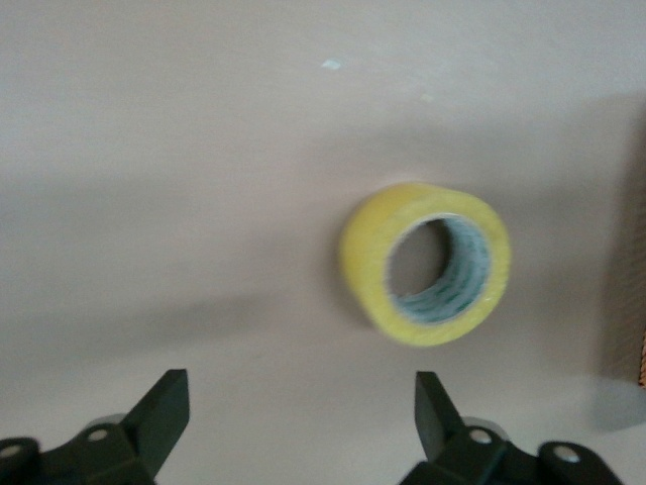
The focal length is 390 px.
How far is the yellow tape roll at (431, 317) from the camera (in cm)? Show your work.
True size ~ 11.6 cm
Edges: (382, 190), (474, 327)
Size in pixels = sqrt((474 - 382)**2 + (327 - 190)**2) = 165 px
Depth = focal length * true size / size in pixels = 390 * 11.6 / 165 = 27.4 cm
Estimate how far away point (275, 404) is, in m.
0.31
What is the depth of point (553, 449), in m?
0.10
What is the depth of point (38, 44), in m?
0.21
